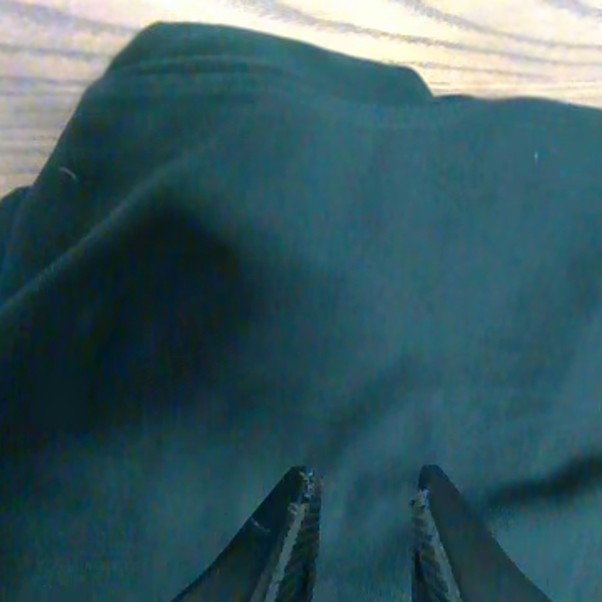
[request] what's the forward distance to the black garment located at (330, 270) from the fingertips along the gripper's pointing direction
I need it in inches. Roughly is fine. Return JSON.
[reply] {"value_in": 5}
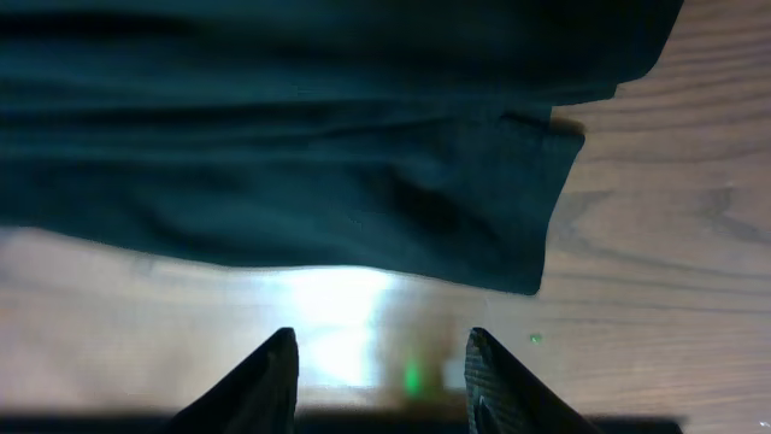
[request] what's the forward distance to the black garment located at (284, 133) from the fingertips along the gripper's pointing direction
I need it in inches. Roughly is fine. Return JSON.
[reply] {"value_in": 4}
